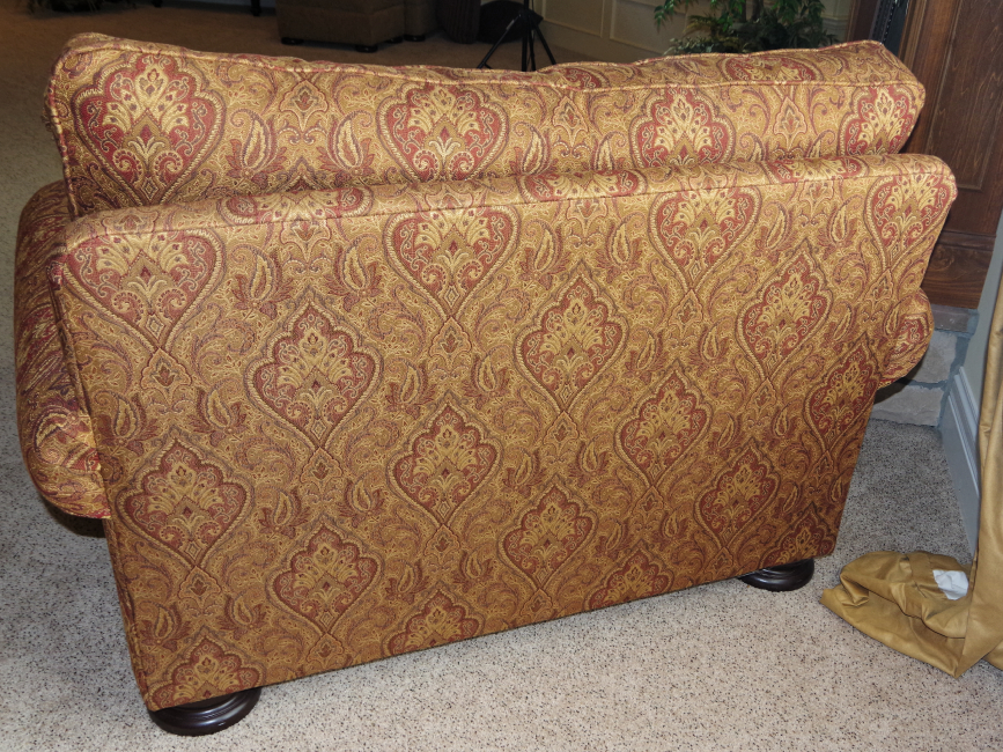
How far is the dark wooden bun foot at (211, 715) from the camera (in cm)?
151.5
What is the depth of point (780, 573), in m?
1.85
